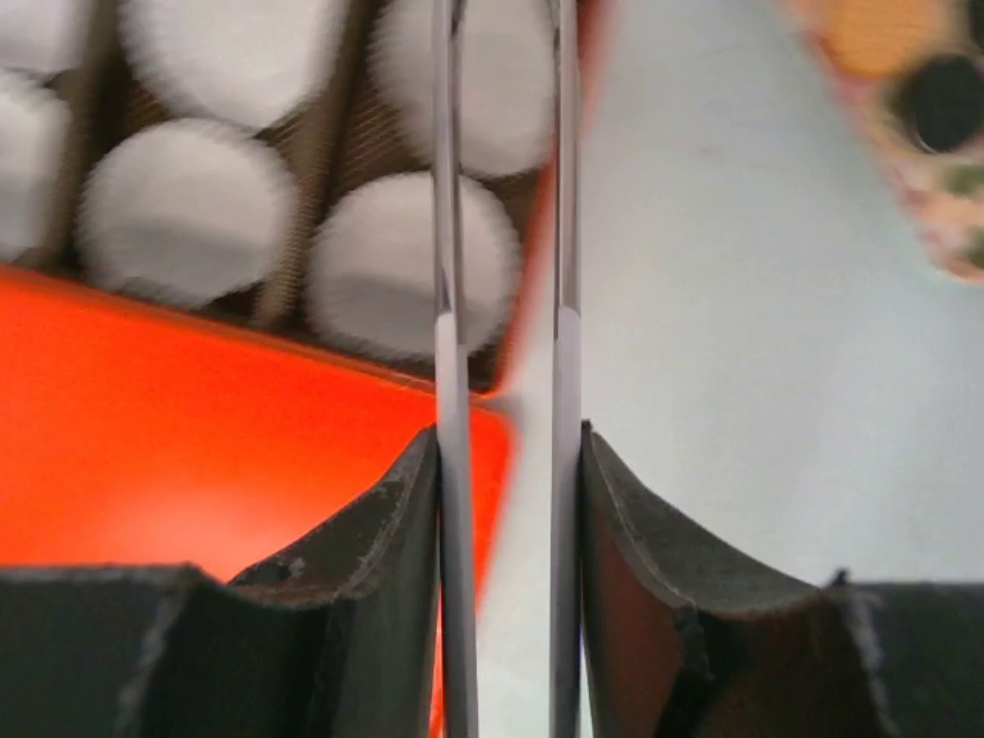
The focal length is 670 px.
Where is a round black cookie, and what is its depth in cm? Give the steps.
Position in the image: (946, 91)
Endpoints: (919, 68), (969, 139)
Size in the image = √((969 − 919)² + (139 − 68)²) = 87 px
Physical size ≈ 4.2 cm
Distance = focal length × physical size ÷ size in the image = 670 × 4.2 ÷ 87 = 32.3 cm
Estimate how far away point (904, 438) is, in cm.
34.1
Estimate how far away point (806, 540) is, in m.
0.345
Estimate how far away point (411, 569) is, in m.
0.076
